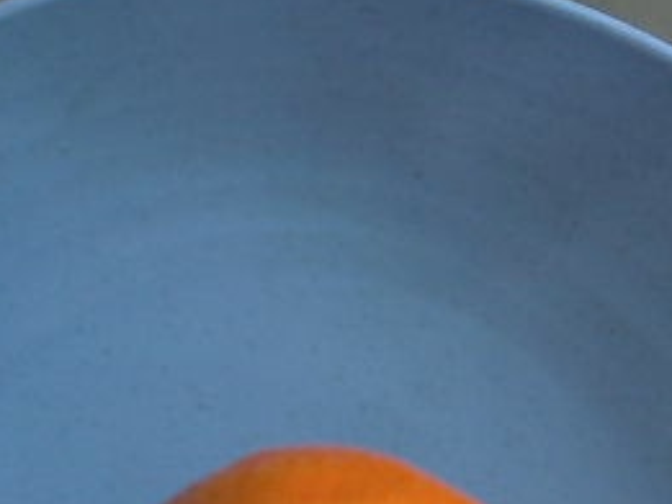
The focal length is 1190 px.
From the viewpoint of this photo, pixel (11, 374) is 7.6 inches away.
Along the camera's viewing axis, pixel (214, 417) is 7.7 inches out.
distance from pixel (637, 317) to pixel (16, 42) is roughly 4.2 inches
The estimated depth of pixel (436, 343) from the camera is 7.8 inches.
